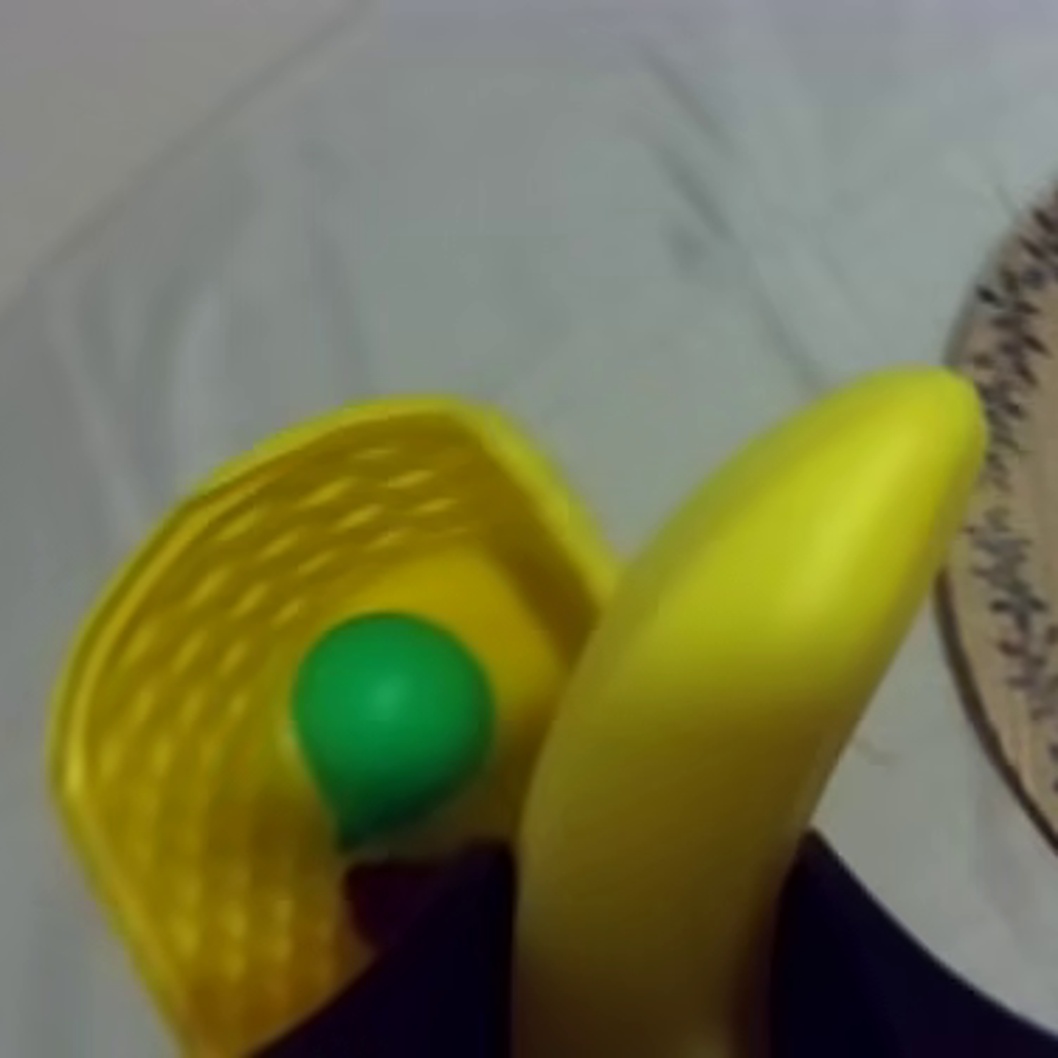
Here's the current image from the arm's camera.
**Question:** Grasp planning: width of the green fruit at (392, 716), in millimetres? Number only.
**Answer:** 64

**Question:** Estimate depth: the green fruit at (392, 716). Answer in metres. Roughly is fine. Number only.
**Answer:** 0.33

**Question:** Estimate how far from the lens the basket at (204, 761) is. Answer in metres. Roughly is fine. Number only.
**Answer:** 0.33

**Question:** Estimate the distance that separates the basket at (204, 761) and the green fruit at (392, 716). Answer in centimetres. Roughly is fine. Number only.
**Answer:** 7

